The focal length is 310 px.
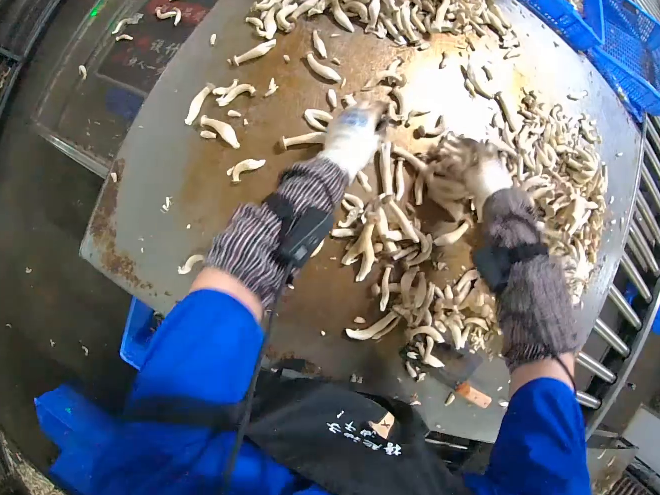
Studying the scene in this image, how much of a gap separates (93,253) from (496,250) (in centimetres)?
74.6

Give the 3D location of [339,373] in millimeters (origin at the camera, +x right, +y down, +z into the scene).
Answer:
(20, 257, 586)

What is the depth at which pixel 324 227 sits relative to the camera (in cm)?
34.8

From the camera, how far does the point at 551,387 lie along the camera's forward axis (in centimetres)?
24.6

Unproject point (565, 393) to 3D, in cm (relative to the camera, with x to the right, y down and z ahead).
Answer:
(26.1, 16.4, 23.5)

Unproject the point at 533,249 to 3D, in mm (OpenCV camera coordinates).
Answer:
(275, 3, 348)

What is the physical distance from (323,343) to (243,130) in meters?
0.43

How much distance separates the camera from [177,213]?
1.719 feet

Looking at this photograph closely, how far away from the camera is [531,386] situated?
0.859 ft

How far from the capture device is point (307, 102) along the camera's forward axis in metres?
0.52

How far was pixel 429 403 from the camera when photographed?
24.05 inches

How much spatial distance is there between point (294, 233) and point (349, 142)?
0.17 m

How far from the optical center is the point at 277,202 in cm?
38.4

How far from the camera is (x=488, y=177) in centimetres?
43.7

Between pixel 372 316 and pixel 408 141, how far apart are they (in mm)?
341

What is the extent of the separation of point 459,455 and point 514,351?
550 mm

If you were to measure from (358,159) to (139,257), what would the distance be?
455 mm

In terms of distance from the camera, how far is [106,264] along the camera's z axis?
1.695ft
